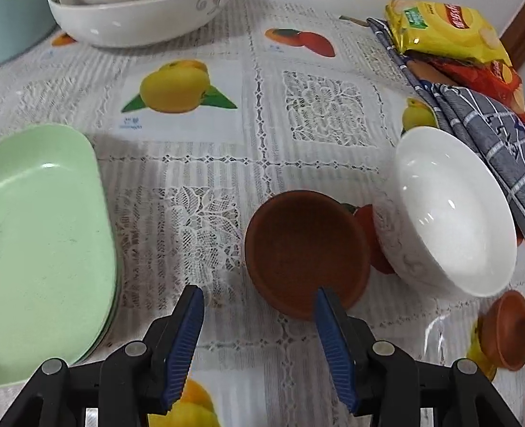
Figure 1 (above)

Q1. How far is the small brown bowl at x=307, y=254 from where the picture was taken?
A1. About 6.2 inches.

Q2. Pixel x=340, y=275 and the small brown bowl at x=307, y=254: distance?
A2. About 0.9 inches.

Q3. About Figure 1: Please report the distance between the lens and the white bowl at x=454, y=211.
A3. About 7.8 inches.

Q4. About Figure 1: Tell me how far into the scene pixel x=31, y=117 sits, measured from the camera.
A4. About 7.0 inches.

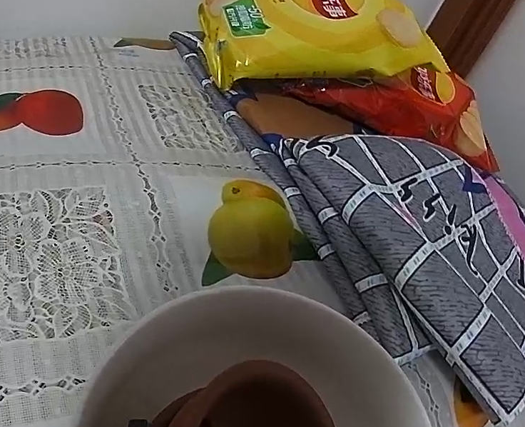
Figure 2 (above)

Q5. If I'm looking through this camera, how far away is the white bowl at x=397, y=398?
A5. About 5.5 inches.

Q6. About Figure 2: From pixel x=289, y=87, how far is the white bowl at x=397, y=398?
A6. About 10.4 inches.

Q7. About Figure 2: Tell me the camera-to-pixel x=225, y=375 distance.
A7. About 4.3 inches.

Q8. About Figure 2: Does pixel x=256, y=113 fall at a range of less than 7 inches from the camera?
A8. No.

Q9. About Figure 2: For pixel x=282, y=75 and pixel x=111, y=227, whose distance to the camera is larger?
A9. Pixel x=282, y=75.

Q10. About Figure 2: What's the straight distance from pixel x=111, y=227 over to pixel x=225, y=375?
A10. About 4.7 inches.

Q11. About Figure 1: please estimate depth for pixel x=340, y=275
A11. About 6.1 inches.

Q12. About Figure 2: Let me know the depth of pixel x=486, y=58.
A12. About 20.2 inches.

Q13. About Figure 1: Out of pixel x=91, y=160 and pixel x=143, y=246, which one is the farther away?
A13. Pixel x=143, y=246.

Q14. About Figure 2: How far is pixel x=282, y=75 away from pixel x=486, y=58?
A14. About 14.5 inches.

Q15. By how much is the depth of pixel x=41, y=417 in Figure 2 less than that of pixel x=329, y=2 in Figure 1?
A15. 8.8 inches.

